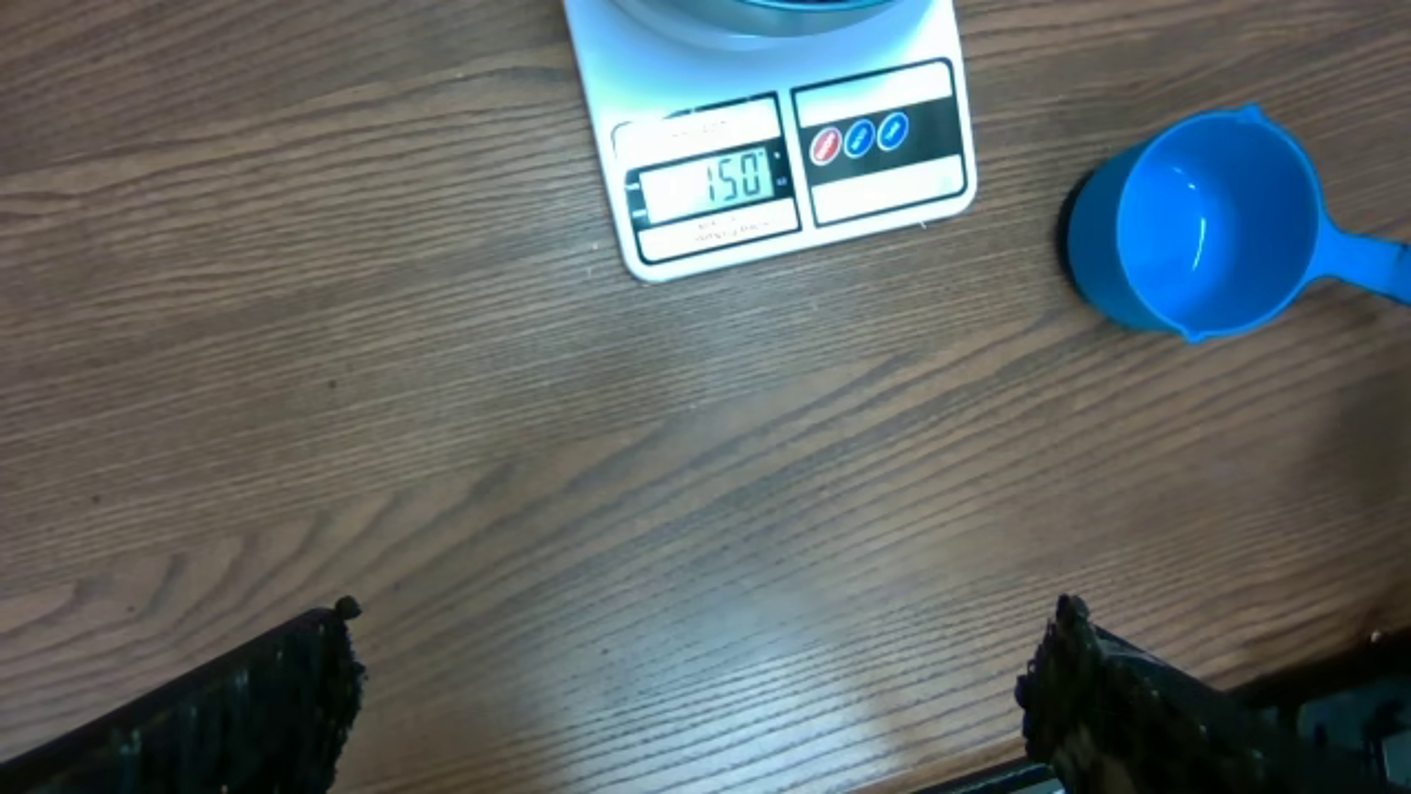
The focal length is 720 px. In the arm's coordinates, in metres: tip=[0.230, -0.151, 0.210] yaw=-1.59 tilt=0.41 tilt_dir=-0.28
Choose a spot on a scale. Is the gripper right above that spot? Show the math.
Scale: at (785, 144)
Going straight down, the gripper lands at: (649, 443)
Offset right in the image: about 0.054 m
Offset up in the image: about 0.124 m
Image right, in the arm's axes = (cos(yaw), sin(yaw)) = (cos(-1.59), sin(-1.59)) = (-0.019, -1.000)
Image up, in the arm's axes = (-sin(yaw), cos(yaw)) = (1.000, -0.019)
Move = offset right * image right + offset up * image up = 0.054 * (-0.019, -1.000) + 0.124 * (1.000, -0.019) = (0.123, -0.056) m
Target = tip + move = (0.230, -0.151) + (0.123, -0.056) = (0.353, -0.207) m
Length of the move = sqrt(0.123^2 + (-0.056)^2) = 0.135 m
Lined up (within 0.02 m)? 0.135 >= 0.02, so no
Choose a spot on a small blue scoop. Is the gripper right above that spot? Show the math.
Small blue scoop: at (1202, 232)
Going straight down, the gripper lands at: (649, 443)
Offset right in the image: about 0.252 m
Offset up in the image: about 0.097 m
Image right, in the arm's axes = (cos(yaw), sin(yaw)) = (cos(-1.59), sin(-1.59)) = (-0.019, -1.000)
Image up, in the arm's axes = (-sin(yaw), cos(yaw)) = (1.000, -0.019)
Move = offset right * image right + offset up * image up = 0.252 * (-0.019, -1.000) + 0.097 * (1.000, -0.019) = (0.092, -0.254) m
Target = tip + move = (0.230, -0.151) + (0.092, -0.254) = (0.322, -0.405) m
Length of the move = sqrt(0.092^2 + (-0.254)^2) = 0.270 m
Lined up (within 0.02 m)? 0.270 >= 0.02, so no
